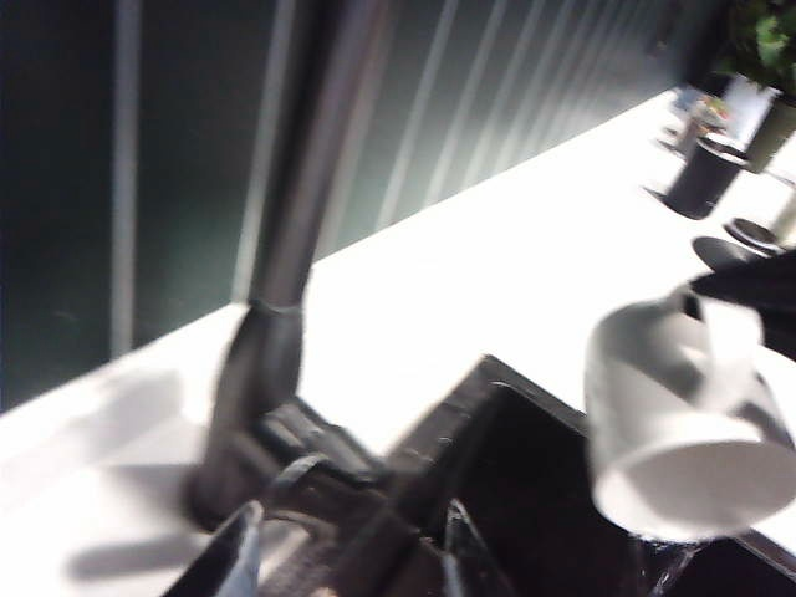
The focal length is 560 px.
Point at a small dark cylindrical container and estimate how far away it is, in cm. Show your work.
Position in the image: (717, 162)
Opposite edges: (684, 168), (724, 190)
Size in pixels = sqrt((724 - 684)^2 + (190 - 168)^2) = 46 px
Real size: about 6.8 cm
Distance = focal length * real size / size in pixels = 560 * 6.8 / 46 = 82.8 cm
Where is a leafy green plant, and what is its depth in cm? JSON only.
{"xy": [761, 24], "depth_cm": 136.0}
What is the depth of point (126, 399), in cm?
29.0
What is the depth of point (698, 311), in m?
0.235
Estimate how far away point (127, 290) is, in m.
0.267
